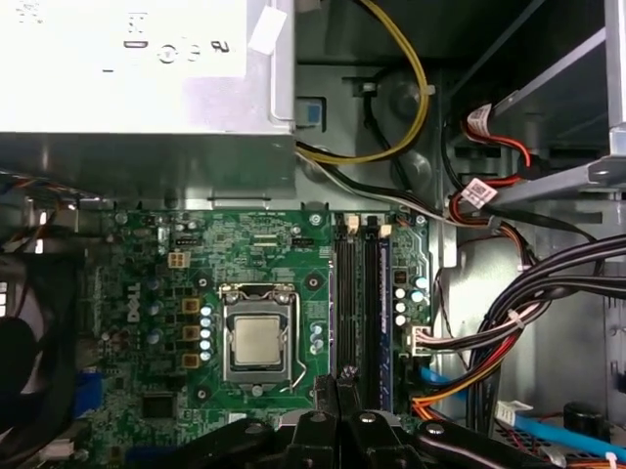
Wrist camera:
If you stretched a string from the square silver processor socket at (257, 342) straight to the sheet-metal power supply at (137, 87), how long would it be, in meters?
0.178
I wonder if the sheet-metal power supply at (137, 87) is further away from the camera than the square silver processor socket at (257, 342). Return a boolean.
False
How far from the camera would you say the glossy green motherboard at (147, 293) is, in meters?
0.261
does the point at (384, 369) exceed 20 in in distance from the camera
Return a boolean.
False
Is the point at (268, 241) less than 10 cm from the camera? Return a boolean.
False
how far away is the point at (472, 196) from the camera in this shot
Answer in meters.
0.206
